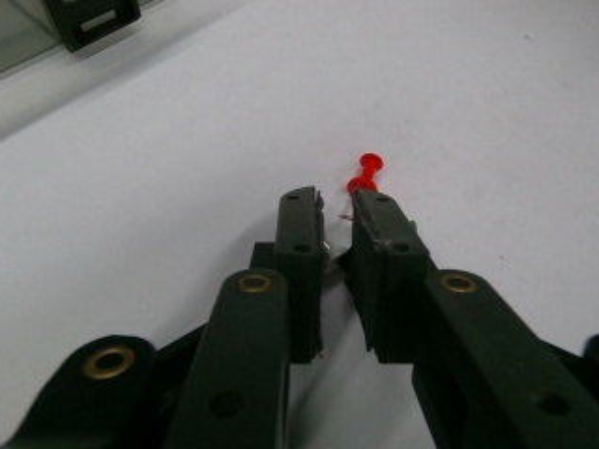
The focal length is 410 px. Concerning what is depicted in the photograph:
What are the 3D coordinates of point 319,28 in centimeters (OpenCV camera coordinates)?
(0.8, -7.7, 15.9)

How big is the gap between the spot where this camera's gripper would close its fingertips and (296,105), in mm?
48

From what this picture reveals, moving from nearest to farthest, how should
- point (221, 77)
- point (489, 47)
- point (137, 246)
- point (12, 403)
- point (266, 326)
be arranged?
point (266, 326), point (12, 403), point (137, 246), point (221, 77), point (489, 47)

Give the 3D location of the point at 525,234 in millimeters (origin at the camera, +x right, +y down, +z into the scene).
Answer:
(71, 3, 125)

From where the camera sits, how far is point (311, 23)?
0.160m

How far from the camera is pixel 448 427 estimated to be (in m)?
0.064

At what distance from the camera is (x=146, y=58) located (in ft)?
0.457

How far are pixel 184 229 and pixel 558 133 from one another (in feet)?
0.457

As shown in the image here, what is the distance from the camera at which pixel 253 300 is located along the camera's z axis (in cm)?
6.7

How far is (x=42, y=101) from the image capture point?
0.411 ft

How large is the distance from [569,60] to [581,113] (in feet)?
0.103

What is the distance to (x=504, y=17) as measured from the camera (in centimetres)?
18.0

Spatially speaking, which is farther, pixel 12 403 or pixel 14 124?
pixel 14 124

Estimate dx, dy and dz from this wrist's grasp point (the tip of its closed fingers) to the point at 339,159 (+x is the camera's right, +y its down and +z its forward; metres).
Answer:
(0.006, -0.016, 0.022)

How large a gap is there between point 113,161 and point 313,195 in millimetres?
62

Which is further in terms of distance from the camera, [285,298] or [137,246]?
[137,246]

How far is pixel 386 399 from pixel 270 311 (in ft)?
0.166

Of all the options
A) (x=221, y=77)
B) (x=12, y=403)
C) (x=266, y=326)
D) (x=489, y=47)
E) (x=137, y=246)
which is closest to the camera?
(x=266, y=326)

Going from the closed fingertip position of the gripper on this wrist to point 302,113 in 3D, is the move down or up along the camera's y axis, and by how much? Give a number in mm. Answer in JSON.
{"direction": "up", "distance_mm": 33}

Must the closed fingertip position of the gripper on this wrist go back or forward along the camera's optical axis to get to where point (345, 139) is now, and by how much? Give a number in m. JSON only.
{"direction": "forward", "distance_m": 0.026}

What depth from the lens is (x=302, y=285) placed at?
0.076 meters

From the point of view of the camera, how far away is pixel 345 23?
16.3 centimetres

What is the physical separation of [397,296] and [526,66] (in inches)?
5.61

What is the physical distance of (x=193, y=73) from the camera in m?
0.139

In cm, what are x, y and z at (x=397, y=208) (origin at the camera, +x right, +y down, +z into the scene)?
(2.2, -0.4, 9.1)

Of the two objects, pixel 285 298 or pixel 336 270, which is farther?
pixel 336 270

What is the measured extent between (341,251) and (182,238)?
43 mm
